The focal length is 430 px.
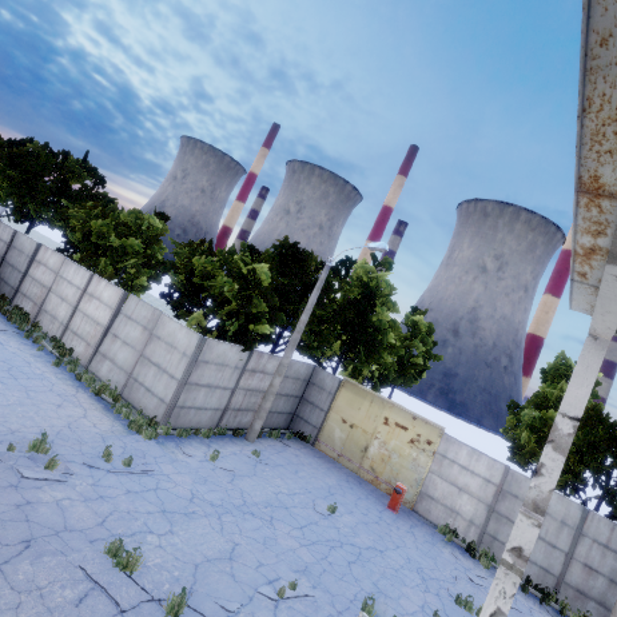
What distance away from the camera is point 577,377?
6.13m

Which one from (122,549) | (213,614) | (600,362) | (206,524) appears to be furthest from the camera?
(206,524)

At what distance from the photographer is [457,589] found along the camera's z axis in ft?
45.7

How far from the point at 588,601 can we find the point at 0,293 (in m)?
31.3

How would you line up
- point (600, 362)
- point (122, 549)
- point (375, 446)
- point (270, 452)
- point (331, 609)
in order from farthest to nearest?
point (375, 446) → point (270, 452) → point (331, 609) → point (122, 549) → point (600, 362)

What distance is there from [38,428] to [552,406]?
24.8m

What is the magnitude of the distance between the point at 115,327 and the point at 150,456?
7478 millimetres

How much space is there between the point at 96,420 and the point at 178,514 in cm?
536

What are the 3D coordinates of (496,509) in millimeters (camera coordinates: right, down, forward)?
(7831, 8298, 17676)

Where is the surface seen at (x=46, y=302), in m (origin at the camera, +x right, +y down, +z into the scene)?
(-13.16, -0.38, 22.72)

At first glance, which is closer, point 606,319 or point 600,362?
point 606,319

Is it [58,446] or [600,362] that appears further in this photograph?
[58,446]

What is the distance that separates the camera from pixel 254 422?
63.8ft

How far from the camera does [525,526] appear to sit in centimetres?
577

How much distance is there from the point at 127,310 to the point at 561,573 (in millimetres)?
20537

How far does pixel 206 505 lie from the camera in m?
12.8

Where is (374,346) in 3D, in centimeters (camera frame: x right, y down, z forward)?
(407, 225, 2576)

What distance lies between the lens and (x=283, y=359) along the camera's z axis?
1948 centimetres

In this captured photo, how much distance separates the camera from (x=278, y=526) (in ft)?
43.6

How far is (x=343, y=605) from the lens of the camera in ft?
35.7

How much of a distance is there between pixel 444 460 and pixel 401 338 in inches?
723

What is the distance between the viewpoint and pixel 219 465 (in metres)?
15.8

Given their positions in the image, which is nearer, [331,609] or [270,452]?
[331,609]
